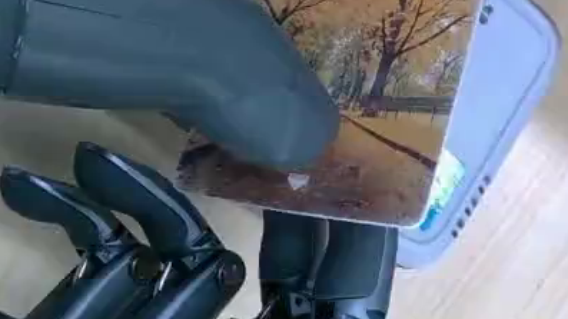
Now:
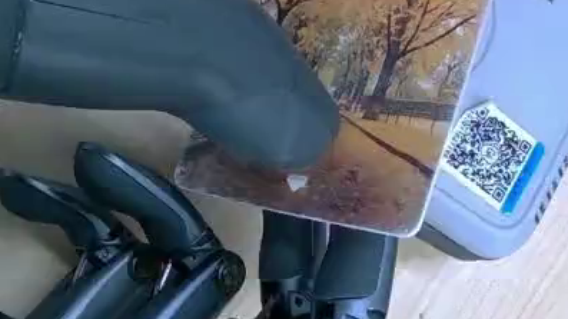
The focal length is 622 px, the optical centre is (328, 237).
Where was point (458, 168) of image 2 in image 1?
hidden
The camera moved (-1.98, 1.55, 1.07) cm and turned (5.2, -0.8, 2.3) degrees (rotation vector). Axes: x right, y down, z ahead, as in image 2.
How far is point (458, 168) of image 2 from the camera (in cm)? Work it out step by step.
In image 1: hidden, so can't triangulate
Depth ≈ 17.2 cm
